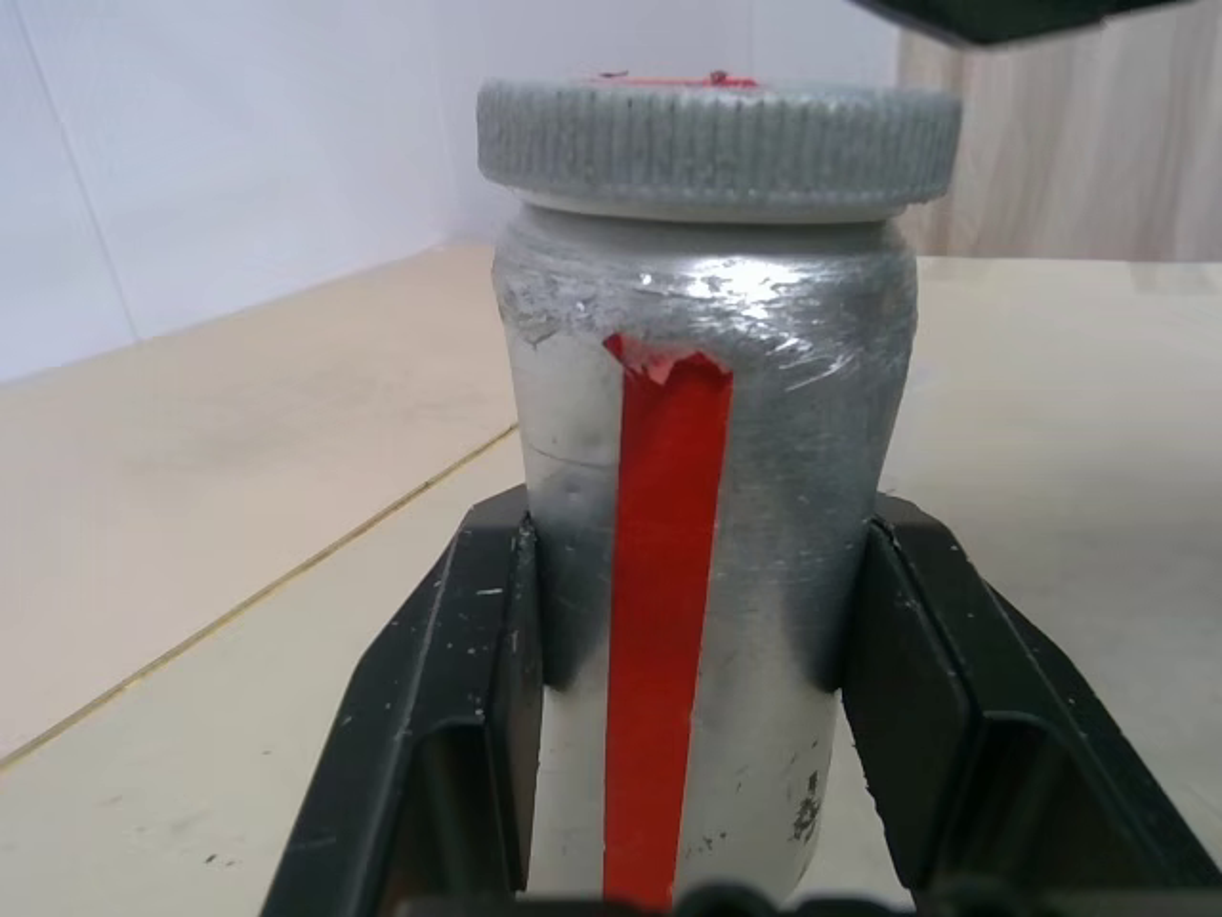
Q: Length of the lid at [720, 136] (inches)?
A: 1.7 in
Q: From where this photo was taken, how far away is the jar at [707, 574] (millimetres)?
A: 69 mm
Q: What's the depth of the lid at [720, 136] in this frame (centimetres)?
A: 5.8 cm
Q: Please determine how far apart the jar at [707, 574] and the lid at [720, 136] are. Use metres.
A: 0.037 m
